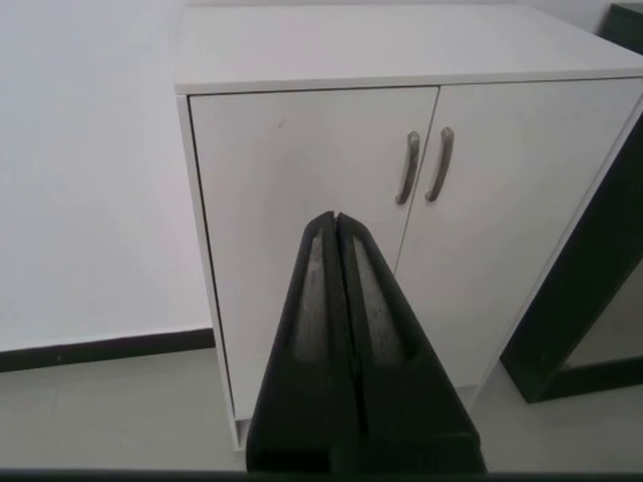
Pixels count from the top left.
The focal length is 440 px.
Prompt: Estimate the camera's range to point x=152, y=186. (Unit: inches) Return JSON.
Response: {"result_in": 32.5}

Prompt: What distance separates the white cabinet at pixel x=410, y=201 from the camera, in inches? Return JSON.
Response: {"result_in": 22.8}

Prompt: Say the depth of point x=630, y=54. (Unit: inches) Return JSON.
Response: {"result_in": 22.6}

